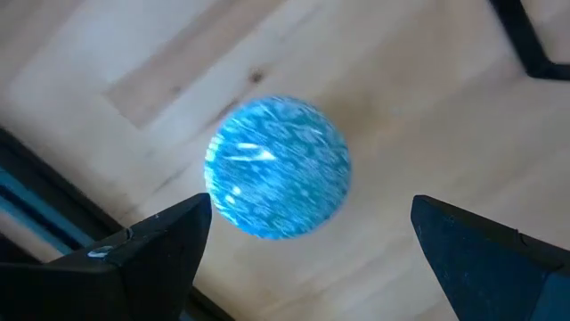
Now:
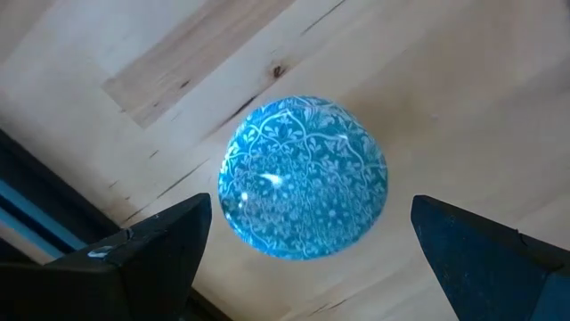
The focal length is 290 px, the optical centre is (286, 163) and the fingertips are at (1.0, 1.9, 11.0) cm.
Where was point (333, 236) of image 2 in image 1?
[307, 214]
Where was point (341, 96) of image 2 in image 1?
[314, 96]
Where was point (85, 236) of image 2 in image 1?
[91, 231]
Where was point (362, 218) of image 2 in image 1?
[331, 197]
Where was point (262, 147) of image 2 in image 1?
[243, 137]
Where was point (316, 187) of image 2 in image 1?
[290, 170]
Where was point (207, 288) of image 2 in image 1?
[202, 281]
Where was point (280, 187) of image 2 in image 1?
[258, 171]
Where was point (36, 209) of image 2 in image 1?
[43, 204]
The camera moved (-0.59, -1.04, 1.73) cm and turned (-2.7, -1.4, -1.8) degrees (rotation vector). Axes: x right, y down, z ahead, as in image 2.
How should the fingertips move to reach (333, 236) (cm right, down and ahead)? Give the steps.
In image 1: (307, 214)
Lens distortion: small
Without the rotation = (307, 214) rotated by (2.7, 1.4, 1.8) degrees = (313, 201)
Parallax in y = 201 − 236 = -35 px
Pixels from centre = 201 − 163 = 38 px
Depth = (focal length × move down − pixels from centre × move ahead) ÷ parallax = (290 × (-1.04) − 38 × 1.73) ÷ (-35) = (-301.6 − 65.74) ÷ (-35) = -367.34 ÷ (-35) = 10.5 cm
Right of the camera = (x − centre x) × depth ÷ focal length = (333 − 286) × 10.5 ÷ 290 = 1.7 cm
Down from the camera = (y − centre y) × depth ÷ focal length = (236 − 163) × 10.5 ÷ 290 = 2.6 cm
From the fingertips = (right, down, depth) − fingertips = (1.7, 2.6, 10.5) − (1.0, 1.9, 11.0) = (0.7, 0.7, -0.5) cm
Between the fingers? yes
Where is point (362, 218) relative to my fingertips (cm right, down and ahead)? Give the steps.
In image 1: (331, 197)
Lens distortion: small
Without the rotation = (331, 197) rotated by (2.7, 1.4, 1.8) degrees = (337, 185)
Parallax in y = 185 − 218 = -33 px
Pixels from centre = 185 − 163 = 22 px
Depth = (focal length × move down − pixels from centre × move ahead) ÷ parallax = (290 × (-1.04) − 22 × 1.73) ÷ (-33) = (-301.6 − 38.06) ÷ (-33) = -339.66 ÷ (-33) = 10.3 cm
Right of the camera = (x − centre x) × depth ÷ focal length = (362 − 286) × 10.3 ÷ 290 = 2.7 cm
Down from the camera = (y − centre y) × depth ÷ focal length = (218 − 163) × 10.3 ÷ 290 = 2.0 cm
From the fingertips = (right, down, depth) − fingertips = (2.7, 2.0, 10.3) − (1.0, 1.9, 11.0) = (1.7, 0.1, -0.7) cm
Between the fingers? yes
